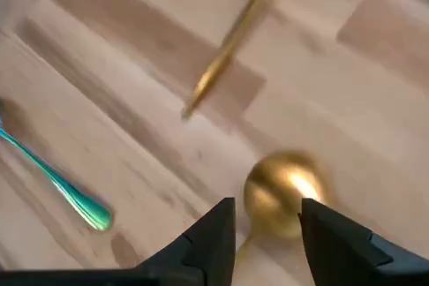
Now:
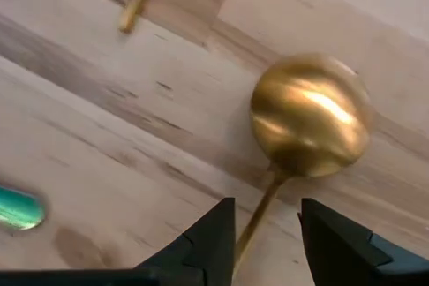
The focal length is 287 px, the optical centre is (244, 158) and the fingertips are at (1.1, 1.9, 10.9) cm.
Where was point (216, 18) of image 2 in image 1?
[240, 117]
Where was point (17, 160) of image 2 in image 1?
[104, 183]
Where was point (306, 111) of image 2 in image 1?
[288, 187]
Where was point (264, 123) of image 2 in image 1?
[255, 188]
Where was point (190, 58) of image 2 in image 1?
[219, 141]
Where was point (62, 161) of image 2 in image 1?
[129, 190]
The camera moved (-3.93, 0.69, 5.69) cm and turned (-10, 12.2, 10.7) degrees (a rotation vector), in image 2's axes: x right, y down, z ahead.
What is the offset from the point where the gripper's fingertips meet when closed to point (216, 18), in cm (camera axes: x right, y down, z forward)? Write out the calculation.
Match in image 1: (240, 117)
Lens distortion: small
With the camera's turn undone = (240, 117) rotated by (10, -12.2, -10.7) degrees = (163, 70)
Shift in x = 163 - 216 = -53 px
Pixels from centre = 163 - 244 = -81 px
Depth = (focal length * move right - pixels from centre * move ahead) / shift = (287 * (-3.93) - (-81) * 5.69) / (-53) = (-1127.91 - (-460.89)) / (-53) = -667.02 / (-53) = 12.6 cm
Right of the camera = (x - centre x) * depth / focal length = (216 - 244) * 12.6 / 287 = -1.2 cm
Down from the camera = (y - centre y) * depth / focal length = (18 - 158) * 12.6 / 287 = -6.1 cm
From the fingertips = (right, down, depth) - fingertips = (-1.2, -6.1, 12.6) - (1.1, 1.9, 10.9) = (-2.3, -8.0, 1.7) cm
Would closing now pinch that exact spot? no
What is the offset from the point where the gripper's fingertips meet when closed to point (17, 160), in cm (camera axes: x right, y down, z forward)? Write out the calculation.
Match in image 1: (104, 183)
Lens distortion: small
With the camera's turn undone = (104, 183) rotated by (10, -12.2, -10.7) degrees = (24, 168)
Shift in y = 168 - 160 = 8 px, too small to triangulate
Depth: about 13.8 cm
Right of the camera: about -11.1 cm
Down from the camera: about 0.1 cm
From the fingertips = (right, down, depth) - fingertips = (-11.1, 0.1, 13.8) - (1.1, 1.9, 10.9) = (-12.2, -1.8, 2.9) cm
Would closing now pinch that exact spot? no
